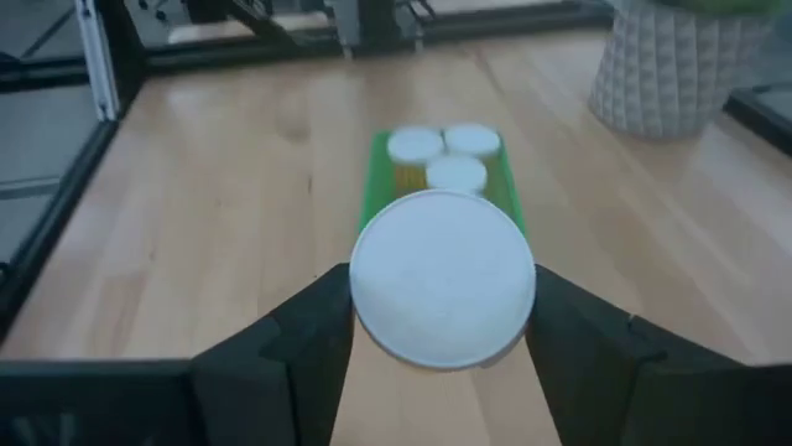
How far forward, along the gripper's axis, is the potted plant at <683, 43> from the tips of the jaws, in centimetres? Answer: 30.3 centimetres.
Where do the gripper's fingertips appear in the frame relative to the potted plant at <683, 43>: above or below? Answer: Below.
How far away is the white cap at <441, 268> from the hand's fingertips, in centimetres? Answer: 1.3 centimetres.
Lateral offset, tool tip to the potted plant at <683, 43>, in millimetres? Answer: 254 millimetres to the right.
